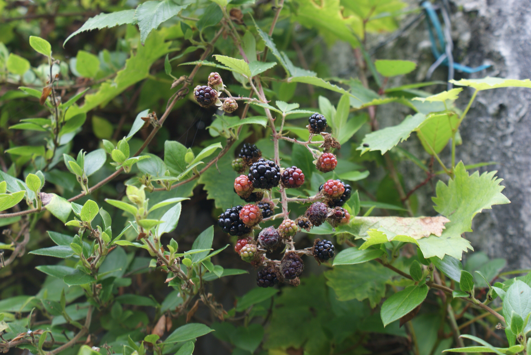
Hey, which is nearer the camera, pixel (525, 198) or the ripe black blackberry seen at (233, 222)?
That's the ripe black blackberry seen at (233, 222).
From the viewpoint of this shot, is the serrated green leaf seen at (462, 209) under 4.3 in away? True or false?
False
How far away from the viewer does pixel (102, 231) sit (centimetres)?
That's 19.8 cm.
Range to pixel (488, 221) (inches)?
That's 11.5 in.
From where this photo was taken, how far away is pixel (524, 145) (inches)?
10.8 in or so.
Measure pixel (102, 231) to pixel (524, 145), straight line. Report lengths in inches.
Looks like 11.3 in.
